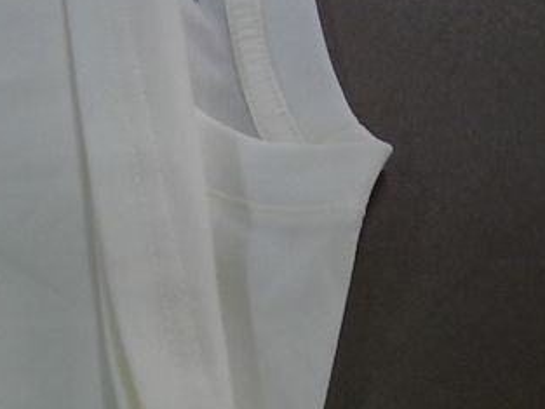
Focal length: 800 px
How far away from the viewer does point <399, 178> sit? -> 23.3 centimetres
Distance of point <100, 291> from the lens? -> 22.1 centimetres
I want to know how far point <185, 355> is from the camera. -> 21.3 centimetres
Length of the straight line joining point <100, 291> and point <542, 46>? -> 14.9 centimetres
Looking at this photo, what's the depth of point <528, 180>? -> 23.1 centimetres
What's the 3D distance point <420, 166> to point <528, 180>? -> 2.9 centimetres
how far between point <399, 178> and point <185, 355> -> 7.9 centimetres
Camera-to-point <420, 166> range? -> 23.4 centimetres
